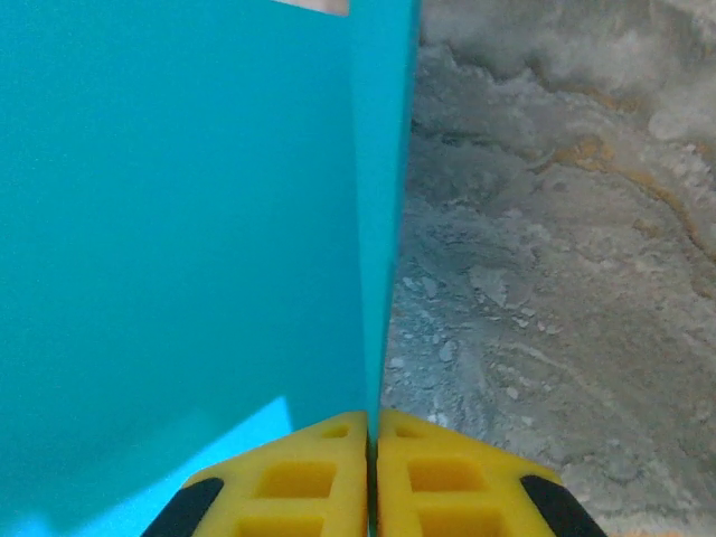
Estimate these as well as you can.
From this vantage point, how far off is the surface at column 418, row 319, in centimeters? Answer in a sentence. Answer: The surface at column 418, row 319 is at a depth of 11.6 cm.
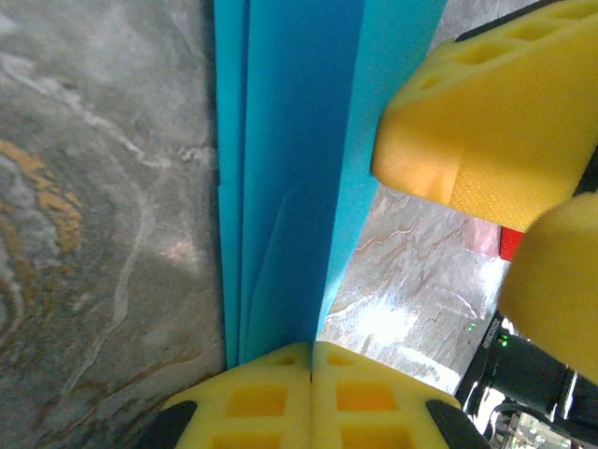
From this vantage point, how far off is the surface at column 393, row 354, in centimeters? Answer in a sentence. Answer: The surface at column 393, row 354 is at a depth of 16.2 cm.
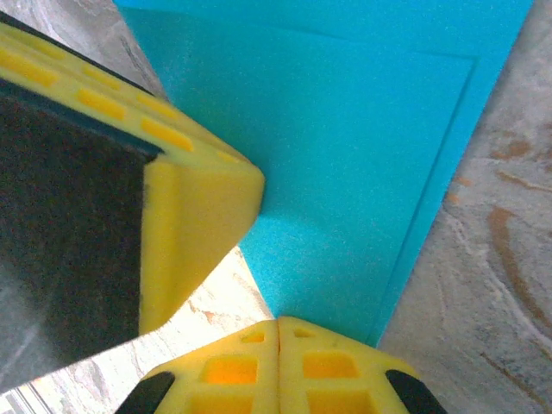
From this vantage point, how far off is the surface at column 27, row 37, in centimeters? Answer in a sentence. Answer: The surface at column 27, row 37 is at a depth of 6.6 cm.
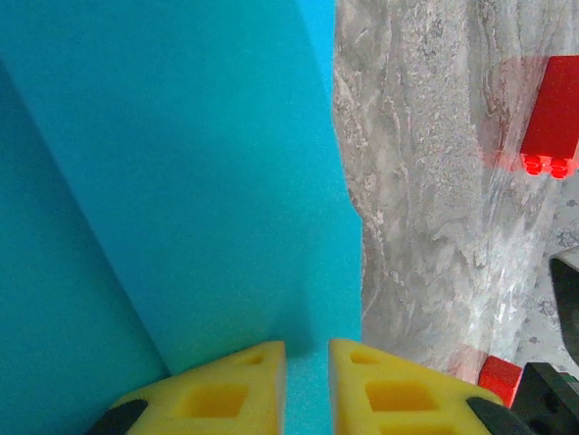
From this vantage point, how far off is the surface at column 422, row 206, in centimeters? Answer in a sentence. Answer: The surface at column 422, row 206 is at a depth of 15.1 cm.
